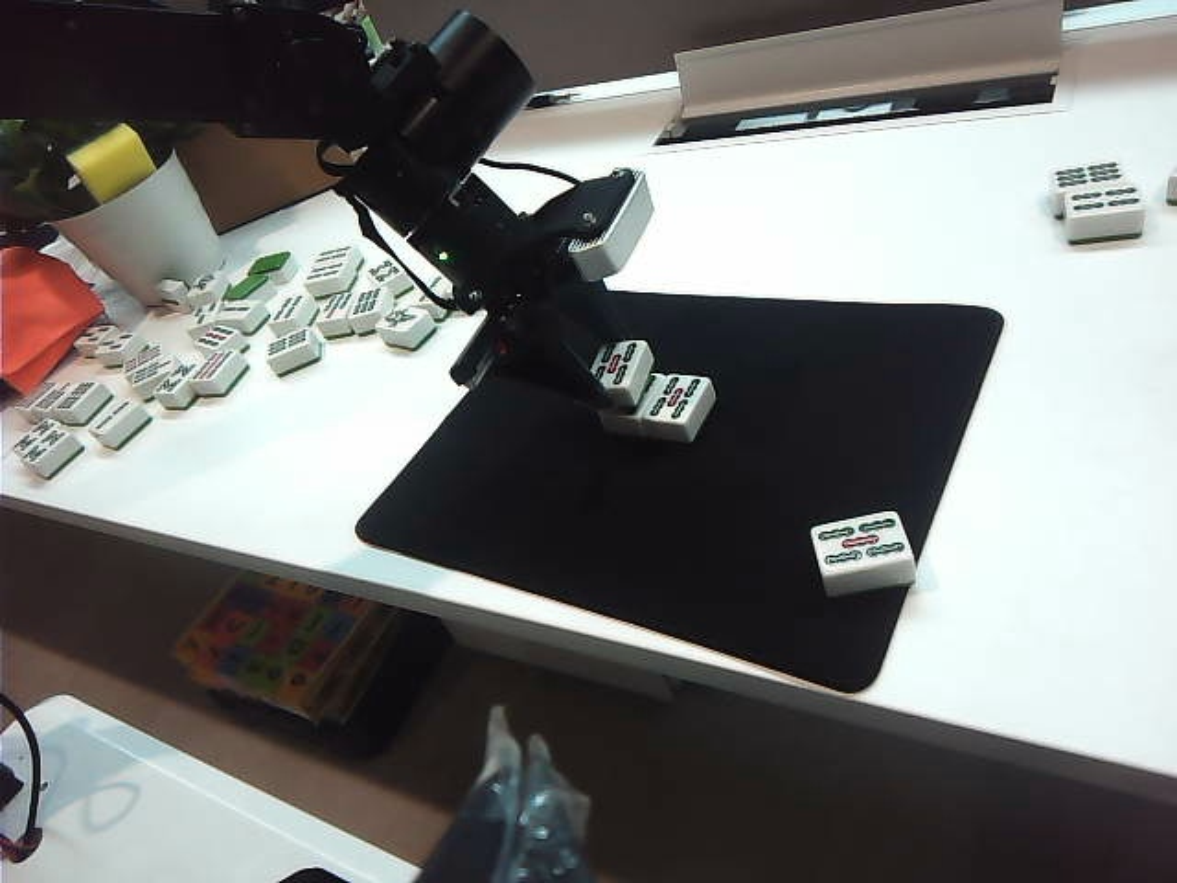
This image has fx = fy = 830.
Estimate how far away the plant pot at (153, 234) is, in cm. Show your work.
Real size ≈ 12.9 cm
Edges: (101, 266), (202, 206)
Size in pixels = √((202 - 101)² + (266 - 206)²) = 117 px
Depth = focal length × real size / size in pixels = 830 × 12.9 / 117 = 91.5 cm
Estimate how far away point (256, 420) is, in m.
0.738
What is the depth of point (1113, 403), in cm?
45.8
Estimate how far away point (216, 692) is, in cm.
152.1
